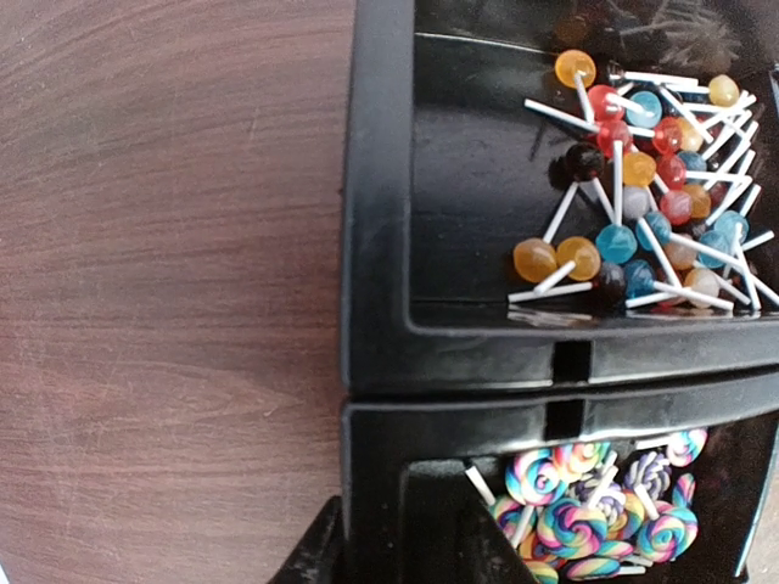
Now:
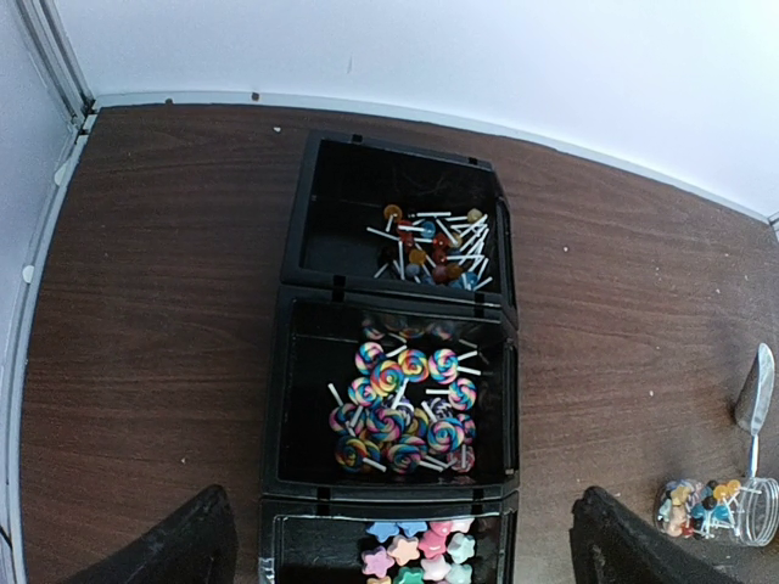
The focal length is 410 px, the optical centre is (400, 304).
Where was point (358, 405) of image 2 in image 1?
[525, 505]
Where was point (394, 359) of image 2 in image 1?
hidden
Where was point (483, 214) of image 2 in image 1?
[741, 91]
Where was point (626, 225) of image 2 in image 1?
out of view
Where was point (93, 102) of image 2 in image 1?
out of view
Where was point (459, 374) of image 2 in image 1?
hidden
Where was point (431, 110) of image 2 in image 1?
out of view
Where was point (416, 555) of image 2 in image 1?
out of view
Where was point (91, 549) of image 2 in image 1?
out of view
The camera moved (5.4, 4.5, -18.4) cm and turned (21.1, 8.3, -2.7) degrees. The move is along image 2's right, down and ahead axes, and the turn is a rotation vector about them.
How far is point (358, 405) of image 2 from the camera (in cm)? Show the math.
Same point in image 1: (525, 505)
Lens distortion: too large to triangulate
Depth by eye ≈ 28.5 cm
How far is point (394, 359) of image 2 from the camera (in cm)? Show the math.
Same point in image 1: hidden, so can't triangulate
Depth by eye ≈ 30.5 cm
